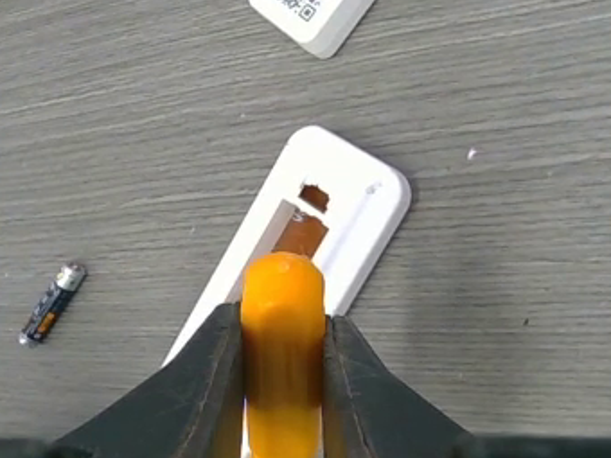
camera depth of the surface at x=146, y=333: 28.5 cm
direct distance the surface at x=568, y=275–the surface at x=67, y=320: 20.6 cm
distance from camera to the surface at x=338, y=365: 10.8 cm
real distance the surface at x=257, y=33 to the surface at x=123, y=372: 14.8 cm
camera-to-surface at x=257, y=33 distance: 28.0 cm
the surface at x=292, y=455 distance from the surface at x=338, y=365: 4.4 cm
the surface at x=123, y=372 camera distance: 28.7 cm
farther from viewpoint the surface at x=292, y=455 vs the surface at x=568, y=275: the surface at x=568, y=275
